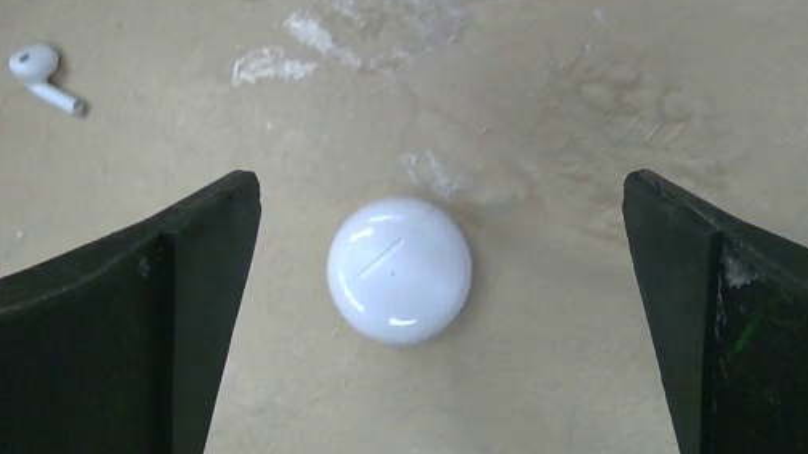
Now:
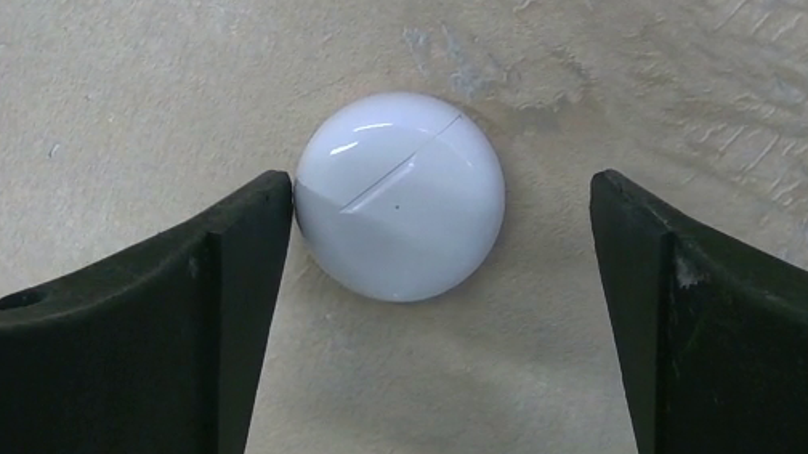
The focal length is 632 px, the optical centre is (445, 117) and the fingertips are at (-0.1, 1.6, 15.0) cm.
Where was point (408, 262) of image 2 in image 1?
[405, 312]
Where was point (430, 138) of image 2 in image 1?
[419, 224]
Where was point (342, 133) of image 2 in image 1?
[358, 226]
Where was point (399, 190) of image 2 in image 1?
[397, 259]
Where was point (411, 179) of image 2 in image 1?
[405, 251]
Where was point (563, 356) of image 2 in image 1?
[531, 392]
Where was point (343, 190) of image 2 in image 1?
[359, 262]
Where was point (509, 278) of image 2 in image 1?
[484, 330]
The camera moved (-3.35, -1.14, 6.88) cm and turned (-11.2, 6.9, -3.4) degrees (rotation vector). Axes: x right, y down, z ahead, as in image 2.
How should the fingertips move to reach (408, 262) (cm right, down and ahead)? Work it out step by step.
In image 1: (405, 312)
Lens distortion: small
With the camera's turn undone = (405, 312) rotated by (11.2, -6.9, 3.4) degrees = (323, 180)
Shift in x = 323 - 408 = -85 px
Pixels from centre = 323 - 445 = -122 px
Depth = (focal length * move right - pixels from centre * move ahead) / shift = (632 * (-3.35) - (-122) * 6.88) / (-85) = (-2117.2 - (-839.36)) / (-85) = -1277.84 / (-85) = 15.0 cm
Right of the camera = (x - centre x) * depth / focal length = (408 - 445) * 15.0 / 632 = -0.9 cm
Down from the camera = (y - centre y) * depth / focal length = (262 - 117) * 15.0 / 632 = 3.4 cm
From the fingertips = (right, down, depth) - fingertips = (-0.9, 3.4, 15.0) - (-0.1, 1.6, 15.0) = (-0.8, 1.8, 0.0) cm
Between the fingers? maybe
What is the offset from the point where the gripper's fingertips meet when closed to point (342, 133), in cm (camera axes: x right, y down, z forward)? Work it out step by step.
In image 1: (358, 226)
Lens distortion: small
With the camera's turn undone = (358, 226) rotated by (11.2, -6.9, 3.4) degrees = (278, 95)
Shift in x = 278 - 342 = -64 px
Pixels from centre = 278 - 445 = -167 px
Depth = (focal length * move right - pixels from centre * move ahead) / shift = (632 * (-3.35) - (-167) * 6.88) / (-64) = (-2117.2 - (-1148.96)) / (-64) = -968.24 / (-64) = 15.1 cm
Right of the camera = (x - centre x) * depth / focal length = (342 - 445) * 15.1 / 632 = -2.5 cm
Down from the camera = (y - centre y) * depth / focal length = (133 - 117) * 15.1 / 632 = 0.4 cm
From the fingertips = (right, down, depth) - fingertips = (-2.5, 0.4, 15.1) - (-0.1, 1.6, 15.0) = (-2.4, -1.2, 0.1) cm
Between the fingers? maybe
